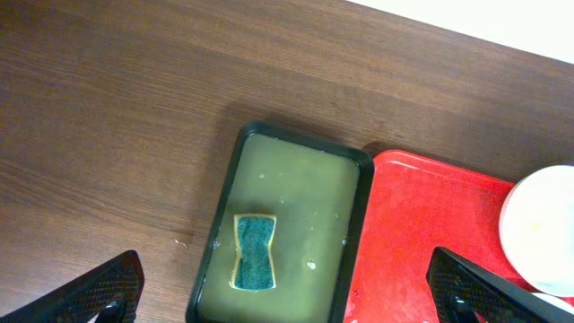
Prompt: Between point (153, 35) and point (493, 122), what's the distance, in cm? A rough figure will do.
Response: I get 55 centimetres.

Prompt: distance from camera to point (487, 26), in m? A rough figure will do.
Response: Point (487, 26) sits about 0.48 metres away.

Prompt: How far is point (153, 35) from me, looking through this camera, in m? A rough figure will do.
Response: It's 0.43 metres away.

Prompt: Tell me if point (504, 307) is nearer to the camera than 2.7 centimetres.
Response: no

